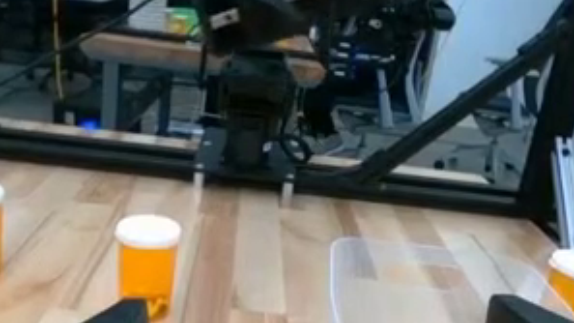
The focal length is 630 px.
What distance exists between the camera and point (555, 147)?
76.9 cm

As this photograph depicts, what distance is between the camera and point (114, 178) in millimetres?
753

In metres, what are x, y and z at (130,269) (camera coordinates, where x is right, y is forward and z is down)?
(-0.114, 0.446, 0.079)

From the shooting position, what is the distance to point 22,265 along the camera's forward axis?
51.0 cm

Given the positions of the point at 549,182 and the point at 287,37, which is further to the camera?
the point at 549,182

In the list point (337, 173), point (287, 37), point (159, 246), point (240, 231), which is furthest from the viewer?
point (337, 173)

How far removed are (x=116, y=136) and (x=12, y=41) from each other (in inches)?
128.14

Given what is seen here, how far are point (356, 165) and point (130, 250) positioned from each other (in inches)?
16.70

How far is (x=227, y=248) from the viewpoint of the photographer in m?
0.600

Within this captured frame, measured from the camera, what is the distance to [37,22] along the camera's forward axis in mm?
3735

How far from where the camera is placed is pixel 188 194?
0.734 metres

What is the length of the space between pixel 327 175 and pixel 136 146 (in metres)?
0.253

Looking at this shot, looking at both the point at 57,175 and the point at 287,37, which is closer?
the point at 287,37

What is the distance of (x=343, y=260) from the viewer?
0.610 metres

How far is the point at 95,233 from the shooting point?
594 mm

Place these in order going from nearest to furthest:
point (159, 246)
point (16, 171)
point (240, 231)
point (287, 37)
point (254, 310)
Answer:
point (159, 246) < point (254, 310) < point (287, 37) < point (240, 231) < point (16, 171)

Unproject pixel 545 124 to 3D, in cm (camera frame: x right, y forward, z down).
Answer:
(31.2, 77.1, -4.3)

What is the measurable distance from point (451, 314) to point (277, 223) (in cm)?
22.2

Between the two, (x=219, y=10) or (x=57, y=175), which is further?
(x=57, y=175)

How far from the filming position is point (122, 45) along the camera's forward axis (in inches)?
80.06

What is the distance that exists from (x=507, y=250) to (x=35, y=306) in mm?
495

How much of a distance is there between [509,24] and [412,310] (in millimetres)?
3398

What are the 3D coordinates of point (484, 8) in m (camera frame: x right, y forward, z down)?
(1.091, 3.596, -0.840)
